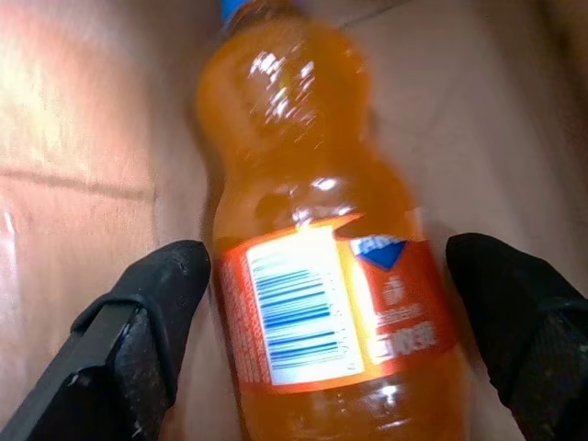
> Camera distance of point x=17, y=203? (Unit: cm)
roughly 8 cm
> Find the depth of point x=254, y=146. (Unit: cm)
roughly 10 cm
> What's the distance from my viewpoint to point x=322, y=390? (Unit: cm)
roughly 8 cm
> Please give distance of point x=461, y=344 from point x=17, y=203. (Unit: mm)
roughly 115 mm
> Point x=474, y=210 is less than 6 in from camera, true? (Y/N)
Y
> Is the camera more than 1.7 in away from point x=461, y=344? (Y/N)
Y
